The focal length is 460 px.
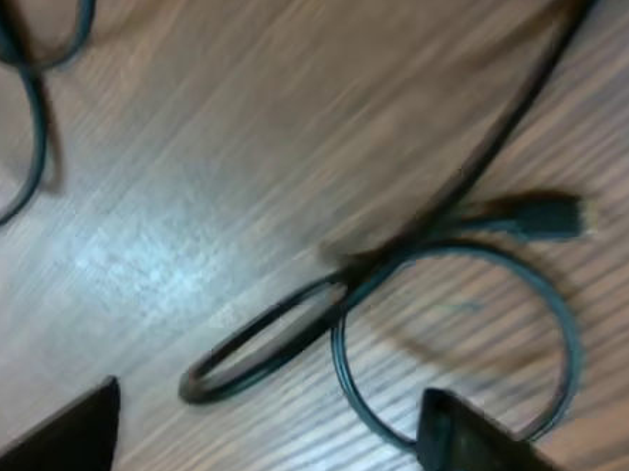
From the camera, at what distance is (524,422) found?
7.88 inches

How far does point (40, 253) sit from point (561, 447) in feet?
0.855

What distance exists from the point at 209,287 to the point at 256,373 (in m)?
0.049

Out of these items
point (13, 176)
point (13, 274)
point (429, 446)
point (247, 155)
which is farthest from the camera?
point (13, 274)

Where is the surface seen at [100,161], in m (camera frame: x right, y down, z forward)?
(-0.098, -0.034, 0.202)

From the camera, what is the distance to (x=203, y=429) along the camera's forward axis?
243 mm

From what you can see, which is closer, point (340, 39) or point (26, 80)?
point (340, 39)

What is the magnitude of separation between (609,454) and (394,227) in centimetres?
13.0

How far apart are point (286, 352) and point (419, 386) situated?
61 mm

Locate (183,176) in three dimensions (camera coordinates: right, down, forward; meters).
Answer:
(-0.057, -0.025, 0.195)

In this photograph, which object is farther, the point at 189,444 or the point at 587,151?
the point at 189,444

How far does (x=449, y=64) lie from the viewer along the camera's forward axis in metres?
0.161

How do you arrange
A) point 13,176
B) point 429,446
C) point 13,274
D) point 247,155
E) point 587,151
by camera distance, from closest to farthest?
1. point 429,446
2. point 587,151
3. point 247,155
4. point 13,176
5. point 13,274

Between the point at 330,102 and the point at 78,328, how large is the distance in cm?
17.9

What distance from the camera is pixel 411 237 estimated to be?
18.4 centimetres

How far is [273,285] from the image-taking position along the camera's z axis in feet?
0.669

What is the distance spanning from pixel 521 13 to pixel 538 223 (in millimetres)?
70

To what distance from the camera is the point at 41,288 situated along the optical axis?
0.235 metres

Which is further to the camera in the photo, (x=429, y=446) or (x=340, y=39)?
(x=340, y=39)

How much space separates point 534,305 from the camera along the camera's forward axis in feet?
0.599

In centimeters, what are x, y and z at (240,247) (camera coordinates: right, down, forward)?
(-3.3, 0.5, 20.1)

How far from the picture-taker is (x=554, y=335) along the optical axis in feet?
0.607

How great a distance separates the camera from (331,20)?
0.536 feet
